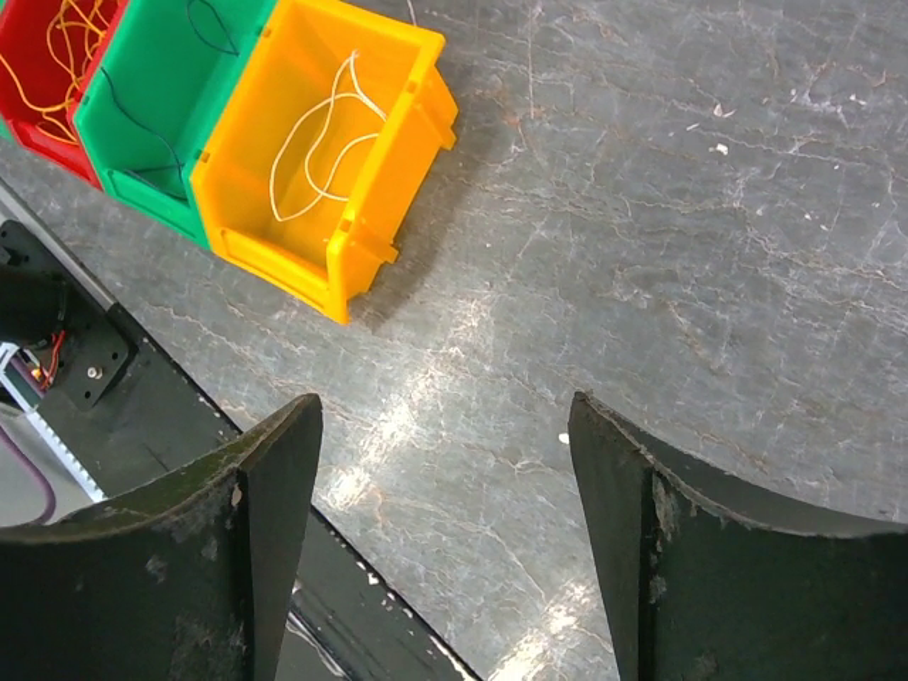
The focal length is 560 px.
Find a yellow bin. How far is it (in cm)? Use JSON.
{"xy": [386, 180], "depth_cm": 33.4}
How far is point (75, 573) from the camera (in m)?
0.051
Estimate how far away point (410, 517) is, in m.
0.368
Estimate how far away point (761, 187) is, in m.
0.329
